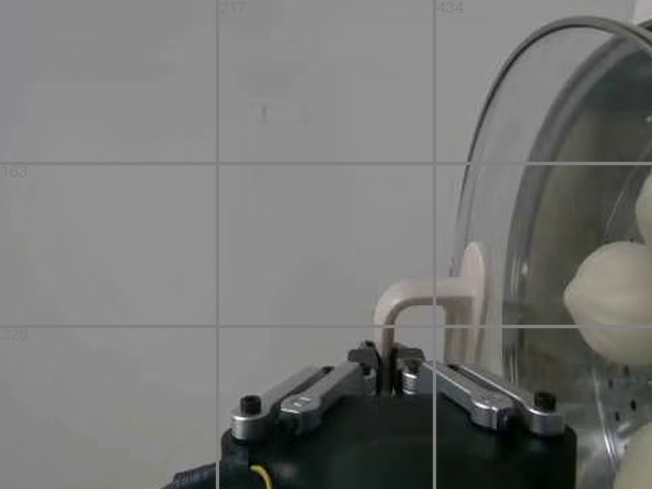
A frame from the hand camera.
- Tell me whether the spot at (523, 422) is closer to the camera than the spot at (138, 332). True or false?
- true
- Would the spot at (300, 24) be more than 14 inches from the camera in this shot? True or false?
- true
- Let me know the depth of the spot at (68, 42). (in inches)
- Around 22.0 inches.
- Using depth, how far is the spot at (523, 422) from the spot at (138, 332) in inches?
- It comes to 21.0 inches.
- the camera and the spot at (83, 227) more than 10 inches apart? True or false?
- true
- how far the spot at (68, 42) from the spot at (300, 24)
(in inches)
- I get 11.3 inches.
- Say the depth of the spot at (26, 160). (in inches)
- Its depth is about 23.1 inches.
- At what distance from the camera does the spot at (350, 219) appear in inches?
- The camera is 20.6 inches from the spot at (350, 219).
